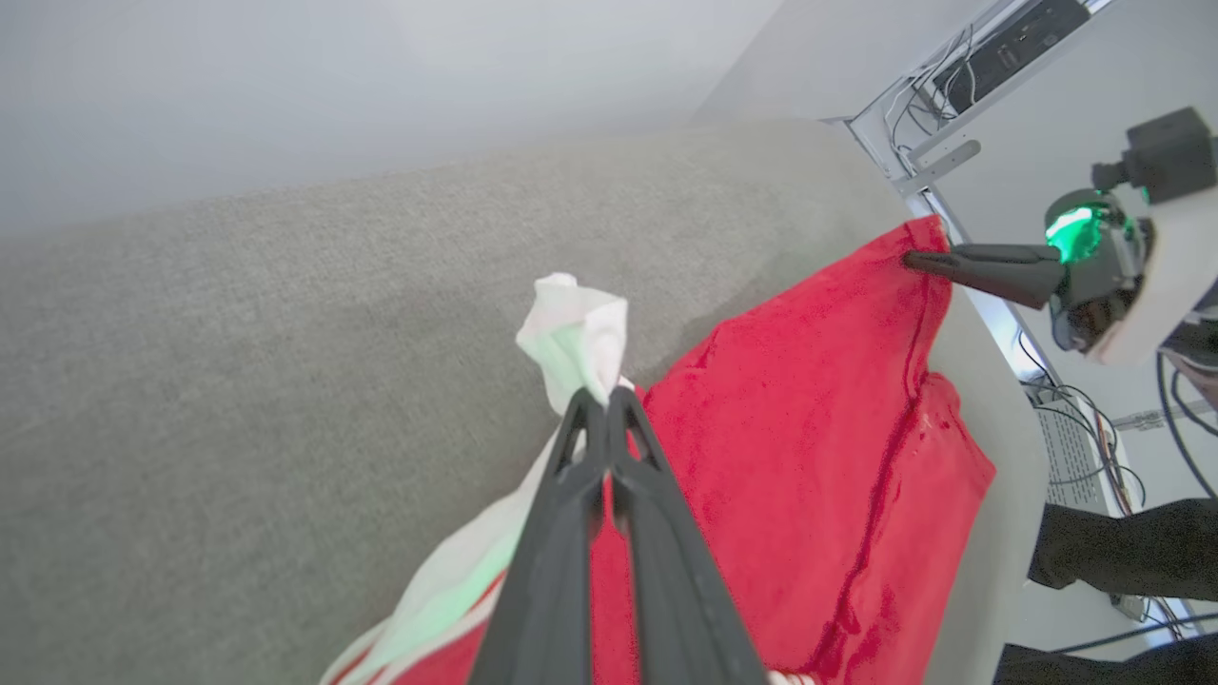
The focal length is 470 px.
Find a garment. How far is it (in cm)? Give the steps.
Pixel: (834, 472)
Opposite edges: (781, 295), (936, 632)
Size in pixels = sqrt((936 - 781)^2 + (632 - 295)^2) = 371 px
True size: about 24.1 cm
Depth = focal length * true size / size in pixels = 470 * 24.1 / 371 = 30.5 cm
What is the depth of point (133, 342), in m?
0.17
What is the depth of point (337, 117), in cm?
33.2
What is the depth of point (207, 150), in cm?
30.6
